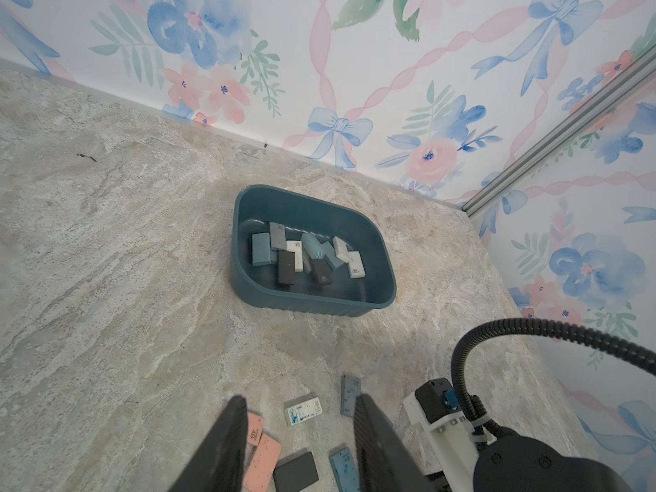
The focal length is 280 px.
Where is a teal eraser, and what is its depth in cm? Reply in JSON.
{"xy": [309, 240], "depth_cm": 43.5}
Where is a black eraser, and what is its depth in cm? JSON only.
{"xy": [296, 473], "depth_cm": 28.4}
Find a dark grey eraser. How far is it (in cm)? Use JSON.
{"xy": [276, 228], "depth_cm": 42.7}
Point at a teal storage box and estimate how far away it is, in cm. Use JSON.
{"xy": [265, 204], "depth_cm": 42.2}
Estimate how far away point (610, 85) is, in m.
0.59
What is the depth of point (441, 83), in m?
0.55
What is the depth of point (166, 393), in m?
0.28
